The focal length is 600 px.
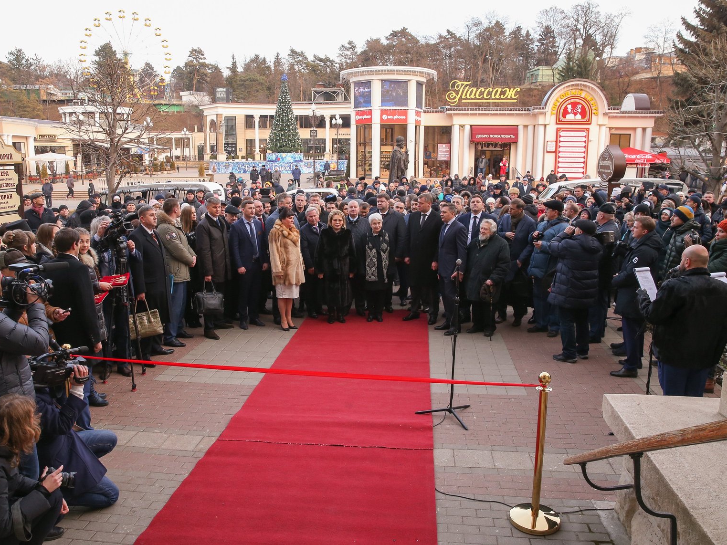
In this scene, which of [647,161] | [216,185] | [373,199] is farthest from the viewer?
[647,161]

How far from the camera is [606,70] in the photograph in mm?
66897

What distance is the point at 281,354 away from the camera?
8.24 metres

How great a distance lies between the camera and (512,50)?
7350 cm

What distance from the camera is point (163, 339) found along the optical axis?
8.55 meters

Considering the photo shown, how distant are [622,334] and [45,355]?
7662 mm

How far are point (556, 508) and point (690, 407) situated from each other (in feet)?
4.27

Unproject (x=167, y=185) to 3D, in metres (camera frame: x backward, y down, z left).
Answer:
(-18.37, -2.72, 6.12)

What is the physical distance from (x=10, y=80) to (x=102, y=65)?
232ft

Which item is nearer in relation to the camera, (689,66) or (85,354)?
(85,354)

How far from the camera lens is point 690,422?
4.39 m

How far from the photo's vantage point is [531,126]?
42002 millimetres

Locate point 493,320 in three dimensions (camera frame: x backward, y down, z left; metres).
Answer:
(-9.40, 0.76, -2.02)

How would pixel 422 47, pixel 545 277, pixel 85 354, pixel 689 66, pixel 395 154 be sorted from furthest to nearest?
pixel 422 47 > pixel 395 154 > pixel 689 66 > pixel 545 277 > pixel 85 354

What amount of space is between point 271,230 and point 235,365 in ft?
8.05

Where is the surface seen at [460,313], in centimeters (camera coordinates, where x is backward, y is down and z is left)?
(-999, 69, -161)

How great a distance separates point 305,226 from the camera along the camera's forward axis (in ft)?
32.5

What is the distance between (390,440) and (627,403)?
2.09 m

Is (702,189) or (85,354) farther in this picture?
(702,189)

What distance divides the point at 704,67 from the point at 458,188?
9331mm

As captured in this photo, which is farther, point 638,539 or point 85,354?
point 85,354

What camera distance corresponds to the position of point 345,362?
7865mm

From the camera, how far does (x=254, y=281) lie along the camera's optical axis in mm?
9653
